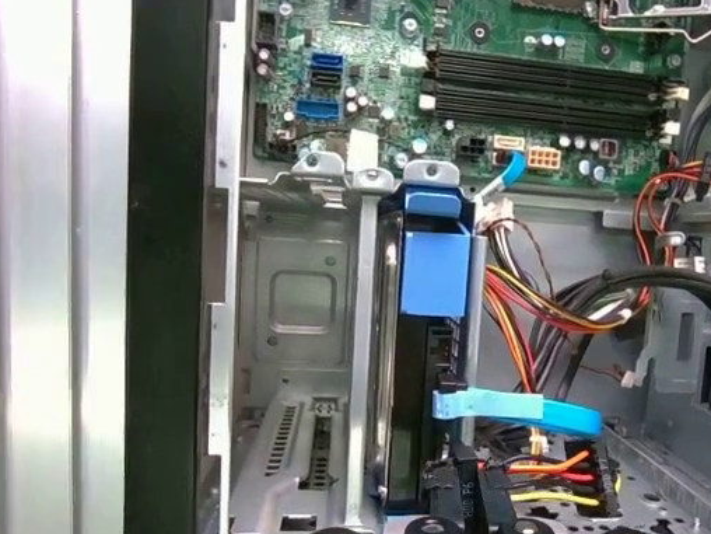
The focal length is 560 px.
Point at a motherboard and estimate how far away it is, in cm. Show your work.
Pixel: (465, 52)
Edge pixels: (254, 60), (681, 69)
Apparent size = √((681 − 254)² + (69 − 60)²) = 427 px
True size ≈ 24.6 cm
Distance from the camera = focal length × true size ÷ apparent size = 560 × 24.6 ÷ 427 = 32.3 cm
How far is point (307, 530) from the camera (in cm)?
18.5
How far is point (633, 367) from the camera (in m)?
0.360
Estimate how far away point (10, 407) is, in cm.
30.6
